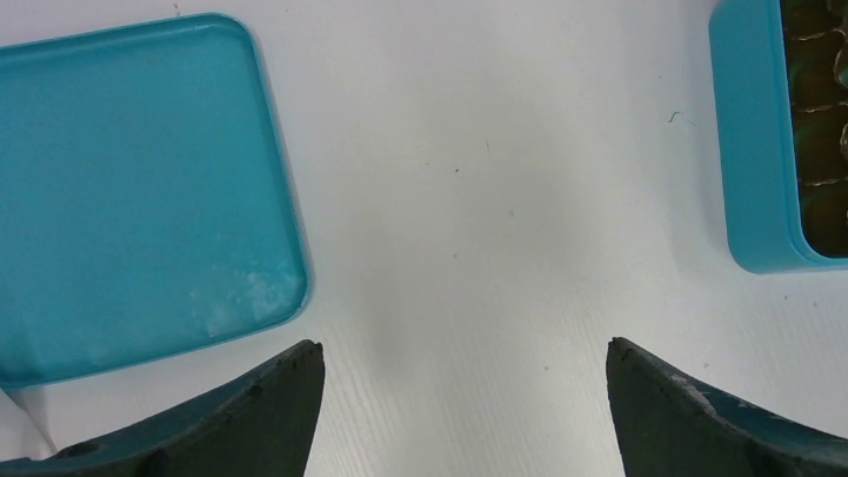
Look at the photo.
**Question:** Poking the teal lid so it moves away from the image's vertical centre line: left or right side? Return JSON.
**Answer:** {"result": "right"}

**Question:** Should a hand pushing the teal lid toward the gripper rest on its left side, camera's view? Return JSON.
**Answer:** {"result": "yes"}

